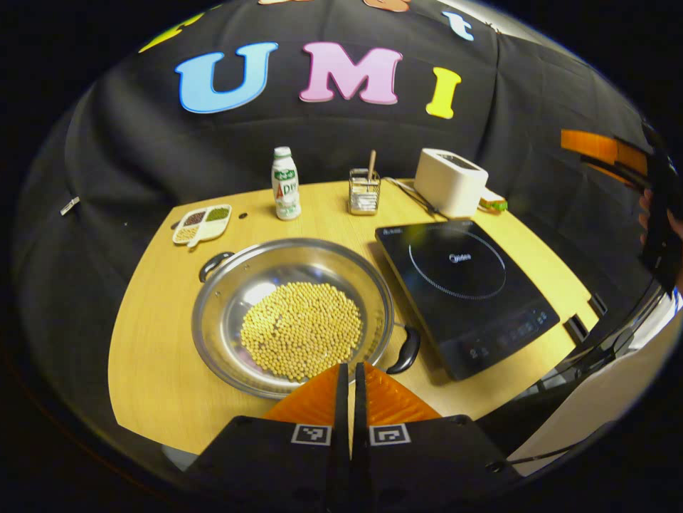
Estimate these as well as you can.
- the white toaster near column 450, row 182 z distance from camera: 51.1cm
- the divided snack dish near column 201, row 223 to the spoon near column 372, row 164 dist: 49.8cm
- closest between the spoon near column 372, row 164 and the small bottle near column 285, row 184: The small bottle
